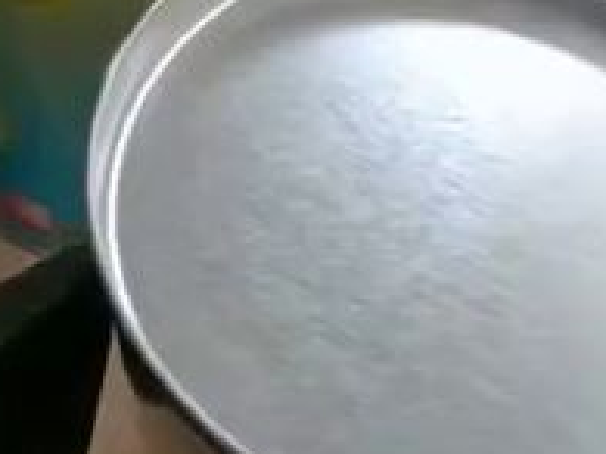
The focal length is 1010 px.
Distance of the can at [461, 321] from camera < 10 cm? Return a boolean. true
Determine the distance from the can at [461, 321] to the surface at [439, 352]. 0.3 cm
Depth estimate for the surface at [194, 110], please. 9.7 cm
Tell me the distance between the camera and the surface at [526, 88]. 10.0 cm
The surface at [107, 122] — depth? 9.3 cm
